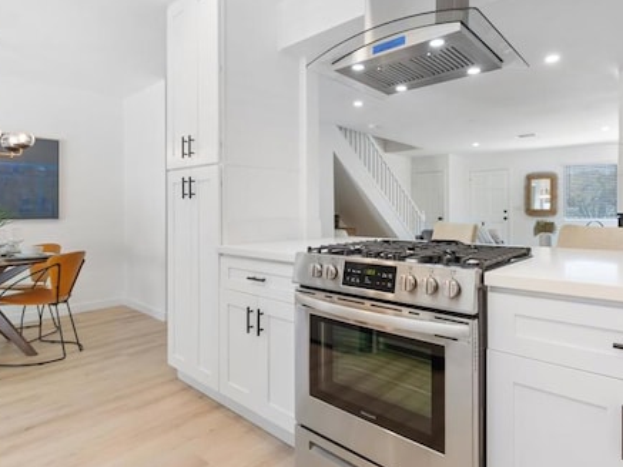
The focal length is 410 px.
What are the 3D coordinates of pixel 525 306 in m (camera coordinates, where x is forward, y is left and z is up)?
(1.18, -0.64, -0.22)

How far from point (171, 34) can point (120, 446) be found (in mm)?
2385

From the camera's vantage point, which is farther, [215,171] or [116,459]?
[215,171]

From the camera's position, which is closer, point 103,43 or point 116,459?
point 116,459

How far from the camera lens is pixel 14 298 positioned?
10.7ft

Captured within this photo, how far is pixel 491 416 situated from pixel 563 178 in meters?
8.52

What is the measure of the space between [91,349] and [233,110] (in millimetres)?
2285

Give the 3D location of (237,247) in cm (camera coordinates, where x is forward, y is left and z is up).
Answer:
(222, 38, -7)

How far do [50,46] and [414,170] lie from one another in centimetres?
818

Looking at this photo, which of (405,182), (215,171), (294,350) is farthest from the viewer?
(405,182)

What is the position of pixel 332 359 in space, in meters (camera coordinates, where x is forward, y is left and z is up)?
(1.65, -0.09, -0.50)

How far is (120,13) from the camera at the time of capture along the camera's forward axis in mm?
2775

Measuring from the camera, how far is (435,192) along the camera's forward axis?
382 inches

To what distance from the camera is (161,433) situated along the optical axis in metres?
2.16

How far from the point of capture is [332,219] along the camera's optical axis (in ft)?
19.7

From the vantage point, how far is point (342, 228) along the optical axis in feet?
22.6

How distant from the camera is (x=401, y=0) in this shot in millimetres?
1575

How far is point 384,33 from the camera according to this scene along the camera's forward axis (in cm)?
152

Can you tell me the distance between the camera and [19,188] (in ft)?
13.5

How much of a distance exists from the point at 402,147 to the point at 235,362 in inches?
283

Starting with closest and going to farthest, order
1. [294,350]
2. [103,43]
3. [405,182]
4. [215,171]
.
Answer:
[294,350], [215,171], [103,43], [405,182]

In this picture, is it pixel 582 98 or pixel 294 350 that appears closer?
pixel 294 350

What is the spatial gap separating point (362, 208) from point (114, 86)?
13.8ft
